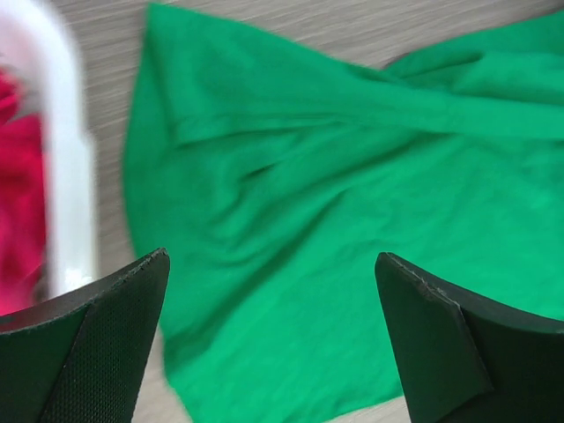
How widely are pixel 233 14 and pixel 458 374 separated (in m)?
0.261

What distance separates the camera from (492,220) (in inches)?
12.33

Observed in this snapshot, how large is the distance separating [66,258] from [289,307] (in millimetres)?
171

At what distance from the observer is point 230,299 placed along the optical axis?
267 mm

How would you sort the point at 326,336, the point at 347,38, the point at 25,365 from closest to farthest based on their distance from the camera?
the point at 25,365
the point at 347,38
the point at 326,336

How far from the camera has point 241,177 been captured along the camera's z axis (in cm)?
26.2

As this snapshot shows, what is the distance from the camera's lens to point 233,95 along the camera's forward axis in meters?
0.253

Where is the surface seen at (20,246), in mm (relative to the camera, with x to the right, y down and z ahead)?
(-138, 17, 180)

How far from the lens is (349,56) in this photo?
27.2 centimetres

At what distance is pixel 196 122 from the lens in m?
0.249

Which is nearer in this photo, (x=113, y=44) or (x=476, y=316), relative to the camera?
(x=476, y=316)

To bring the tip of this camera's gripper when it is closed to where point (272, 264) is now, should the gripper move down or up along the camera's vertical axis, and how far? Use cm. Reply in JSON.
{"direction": "down", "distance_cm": 2.2}

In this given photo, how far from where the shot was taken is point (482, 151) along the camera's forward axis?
30.0 centimetres

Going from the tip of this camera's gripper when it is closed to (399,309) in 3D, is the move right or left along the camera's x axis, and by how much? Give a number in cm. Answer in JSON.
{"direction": "right", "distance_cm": 4.4}

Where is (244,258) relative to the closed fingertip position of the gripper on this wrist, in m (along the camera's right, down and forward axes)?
(-0.026, 0.017, 0.118)

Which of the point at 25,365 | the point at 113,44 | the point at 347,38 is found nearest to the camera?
the point at 25,365

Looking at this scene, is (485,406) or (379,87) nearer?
(485,406)

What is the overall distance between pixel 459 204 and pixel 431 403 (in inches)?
9.59

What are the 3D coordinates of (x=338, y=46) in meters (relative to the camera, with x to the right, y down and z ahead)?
(0.044, -0.131, 0.269)

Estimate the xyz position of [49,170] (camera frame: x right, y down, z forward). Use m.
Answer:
(-0.100, -0.018, 0.147)

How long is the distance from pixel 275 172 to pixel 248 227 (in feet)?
0.155

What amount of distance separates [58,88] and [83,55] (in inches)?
4.44

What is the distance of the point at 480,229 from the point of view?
31.2 centimetres

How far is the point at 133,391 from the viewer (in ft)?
0.365

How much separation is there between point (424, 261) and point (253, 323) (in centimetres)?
15.7

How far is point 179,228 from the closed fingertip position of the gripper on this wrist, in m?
0.130

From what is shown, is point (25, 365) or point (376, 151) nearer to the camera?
point (25, 365)
